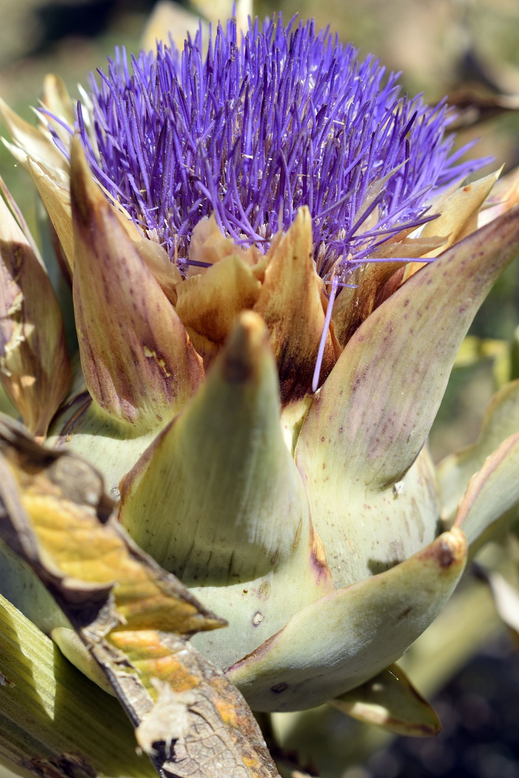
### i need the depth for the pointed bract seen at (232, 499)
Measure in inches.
6.8

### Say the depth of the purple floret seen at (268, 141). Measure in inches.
7.9

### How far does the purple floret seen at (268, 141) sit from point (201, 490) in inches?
2.6

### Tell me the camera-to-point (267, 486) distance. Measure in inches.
6.8

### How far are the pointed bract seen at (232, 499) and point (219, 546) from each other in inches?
0.4

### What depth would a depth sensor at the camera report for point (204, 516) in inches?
6.9

